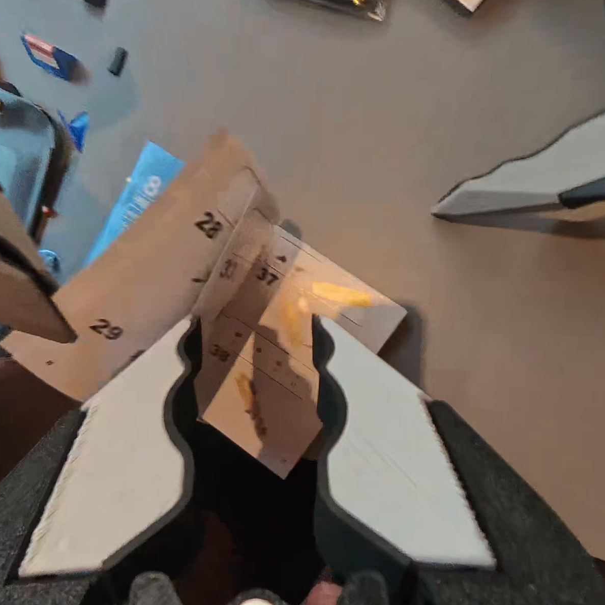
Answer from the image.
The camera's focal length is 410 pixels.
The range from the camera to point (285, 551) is 0.247 m.
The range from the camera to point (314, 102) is 0.257 m.
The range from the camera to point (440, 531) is 0.065 m.
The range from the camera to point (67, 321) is 0.149 m.
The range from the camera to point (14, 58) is 0.370 m.
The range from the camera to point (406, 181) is 0.250 m.
